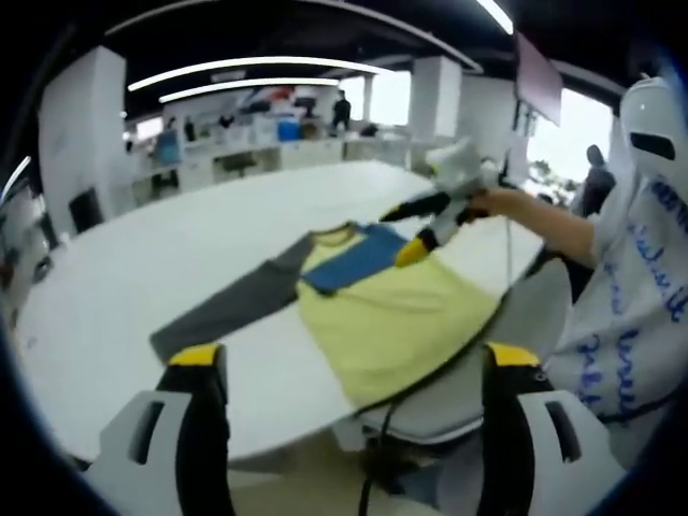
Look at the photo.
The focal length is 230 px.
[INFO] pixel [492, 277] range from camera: 50 cm
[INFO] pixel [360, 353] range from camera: 33 cm
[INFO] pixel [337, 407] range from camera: 25 cm
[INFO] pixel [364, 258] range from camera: 54 cm
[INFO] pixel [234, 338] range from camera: 33 cm
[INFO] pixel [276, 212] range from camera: 74 cm
